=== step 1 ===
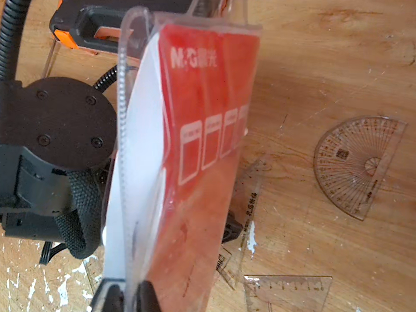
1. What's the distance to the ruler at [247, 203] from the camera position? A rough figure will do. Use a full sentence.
Along the camera's viewing axis, the ruler at [247, 203] is 328 millimetres out.
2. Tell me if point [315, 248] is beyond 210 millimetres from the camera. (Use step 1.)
Yes
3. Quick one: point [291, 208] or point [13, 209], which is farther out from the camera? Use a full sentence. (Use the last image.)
Checking point [13, 209] against point [291, 208], the farther from the camera turns out to be point [291, 208].
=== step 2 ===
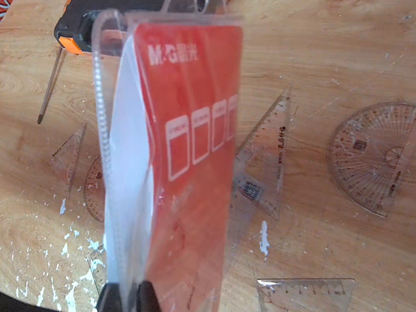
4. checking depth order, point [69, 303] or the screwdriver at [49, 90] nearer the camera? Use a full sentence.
For point [69, 303] versus the screwdriver at [49, 90], closer to the camera is point [69, 303].
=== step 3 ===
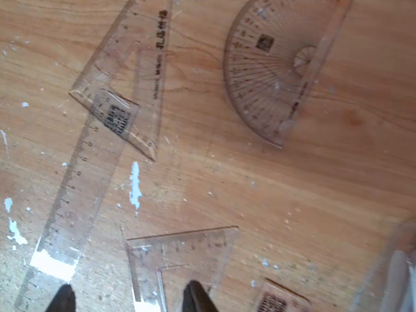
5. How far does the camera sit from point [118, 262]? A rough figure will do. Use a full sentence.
From the lens, point [118, 262] is about 191 millimetres away.
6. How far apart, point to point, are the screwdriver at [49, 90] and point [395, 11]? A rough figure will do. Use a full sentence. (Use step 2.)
Measured point to point, the screwdriver at [49, 90] and point [395, 11] are 478 millimetres apart.
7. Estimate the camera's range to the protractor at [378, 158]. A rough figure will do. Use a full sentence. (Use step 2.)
From where the picture was taken, the protractor at [378, 158] is about 299 millimetres away.
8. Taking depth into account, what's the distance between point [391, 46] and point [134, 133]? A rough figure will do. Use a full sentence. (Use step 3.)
Going straight from point [391, 46] to point [134, 133] covers 156 millimetres.
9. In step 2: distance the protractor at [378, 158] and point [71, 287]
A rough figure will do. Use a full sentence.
The estimated distance from point [71, 287] to the protractor at [378, 158] is 336 millimetres.
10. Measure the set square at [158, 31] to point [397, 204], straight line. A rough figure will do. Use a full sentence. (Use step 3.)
Measured point to point, the set square at [158, 31] and point [397, 204] are 170 millimetres apart.
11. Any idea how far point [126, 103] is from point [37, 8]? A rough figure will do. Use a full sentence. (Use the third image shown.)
distance from point [126, 103] to point [37, 8] is roughly 87 millimetres
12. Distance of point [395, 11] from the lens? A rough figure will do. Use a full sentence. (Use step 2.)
Point [395, 11] has a depth from the camera of 343 millimetres.
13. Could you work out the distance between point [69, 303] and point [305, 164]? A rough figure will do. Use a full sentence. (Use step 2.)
Going straight from point [69, 303] to point [305, 164] covers 291 millimetres.
